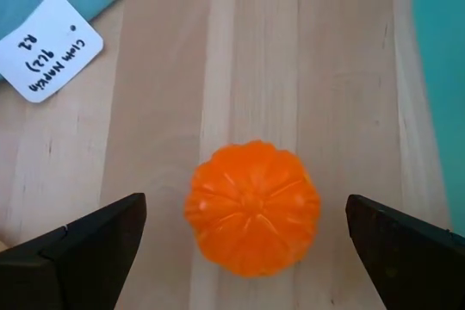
Query: If I put my fingers on the right side of the white tag at (42, 54), from the camera's view, are they between the white tag at (42, 54) and the ribbed orange fruit at (252, 202)?
Result: Yes
Query: Cutting away the image from the bottom up, is the white tag at (42, 54) gone before the ribbed orange fruit at (252, 202)?
Result: No
Query: Would it be wrong to deny that the ribbed orange fruit at (252, 202) is to the right of the white tag at (42, 54), from the camera's perspective?
Result: Yes
Query: Working up from the photo's lower edge, would the white tag at (42, 54) be met later than the ribbed orange fruit at (252, 202)?
Result: Yes
Query: Assuming the ribbed orange fruit at (252, 202) and the white tag at (42, 54) were identical in real size, which would cover fewer pixels, the ribbed orange fruit at (252, 202) or the white tag at (42, 54)?
Result: The white tag
